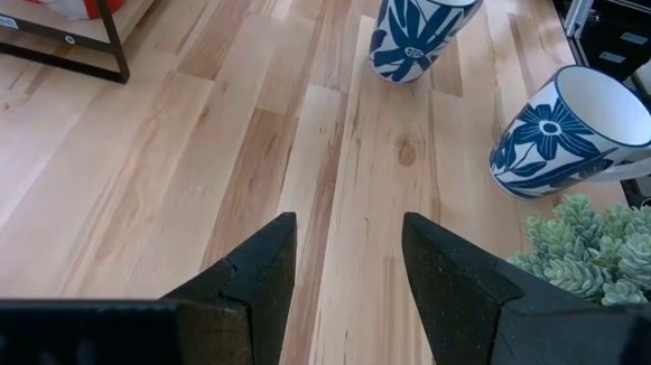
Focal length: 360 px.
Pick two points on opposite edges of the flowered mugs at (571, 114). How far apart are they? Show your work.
Physical span: about 9.5 cm
Edge pixels: (562, 67), (584, 179)
Span in the image = sqrt((584 - 562)^2 + (179 - 67)^2) = 114 px
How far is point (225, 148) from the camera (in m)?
0.314
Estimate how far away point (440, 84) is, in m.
0.423
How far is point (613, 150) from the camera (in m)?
0.266
